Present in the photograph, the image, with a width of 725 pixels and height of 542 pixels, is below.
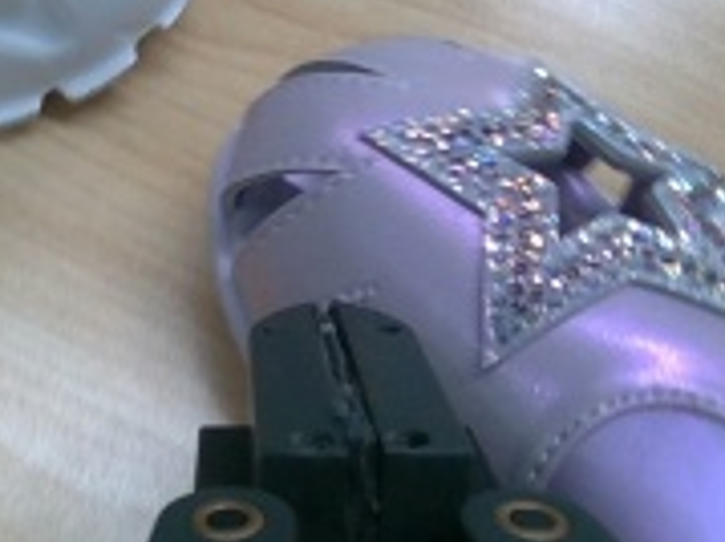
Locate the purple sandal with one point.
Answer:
(629, 329)

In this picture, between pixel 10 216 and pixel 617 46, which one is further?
pixel 617 46

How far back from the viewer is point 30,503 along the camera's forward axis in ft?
0.384

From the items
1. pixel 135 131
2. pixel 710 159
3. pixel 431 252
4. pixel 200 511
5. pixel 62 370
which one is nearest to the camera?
pixel 200 511

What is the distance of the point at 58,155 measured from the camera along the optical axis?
0.483ft

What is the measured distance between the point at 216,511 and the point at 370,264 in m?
0.045

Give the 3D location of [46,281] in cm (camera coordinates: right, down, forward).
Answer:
(-5.0, 0.2, 13.5)

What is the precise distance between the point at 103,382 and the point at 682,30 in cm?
14.8

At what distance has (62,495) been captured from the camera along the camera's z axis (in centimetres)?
11.9

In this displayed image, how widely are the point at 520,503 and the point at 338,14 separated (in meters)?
0.131

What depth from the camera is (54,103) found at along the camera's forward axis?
15.2 centimetres

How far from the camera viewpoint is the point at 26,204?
141 millimetres

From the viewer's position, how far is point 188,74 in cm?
16.4

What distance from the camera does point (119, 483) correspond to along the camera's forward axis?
122 millimetres

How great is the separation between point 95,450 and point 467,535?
0.239ft

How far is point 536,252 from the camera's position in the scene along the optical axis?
0.105 meters

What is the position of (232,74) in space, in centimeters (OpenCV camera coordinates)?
(-2.5, -3.7, 16.6)

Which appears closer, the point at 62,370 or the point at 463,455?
the point at 463,455
